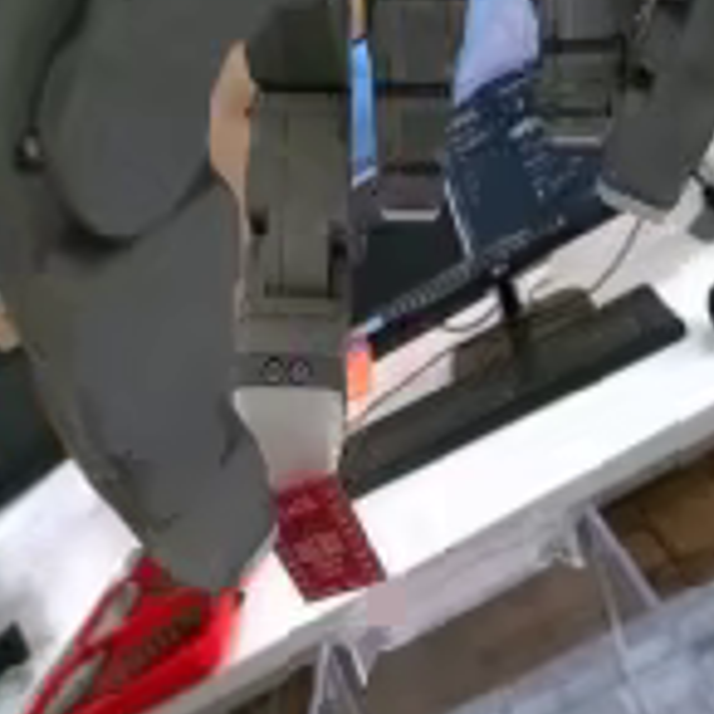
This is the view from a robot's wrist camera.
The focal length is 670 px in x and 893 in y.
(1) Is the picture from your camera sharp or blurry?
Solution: Blurry and low-resolution
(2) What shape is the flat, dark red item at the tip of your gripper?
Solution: Rectangular
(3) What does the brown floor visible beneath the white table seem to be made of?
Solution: Wood or a wood-look material
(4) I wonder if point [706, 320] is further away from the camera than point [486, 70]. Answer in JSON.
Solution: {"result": false}
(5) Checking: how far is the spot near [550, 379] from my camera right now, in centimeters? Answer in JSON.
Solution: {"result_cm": 72.1}
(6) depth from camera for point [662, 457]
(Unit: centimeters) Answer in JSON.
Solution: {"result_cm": 55.1}
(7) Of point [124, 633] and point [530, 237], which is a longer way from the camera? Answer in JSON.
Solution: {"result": "point [530, 237]"}
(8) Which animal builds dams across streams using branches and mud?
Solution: Beavers build dams across streams using branches and mud.
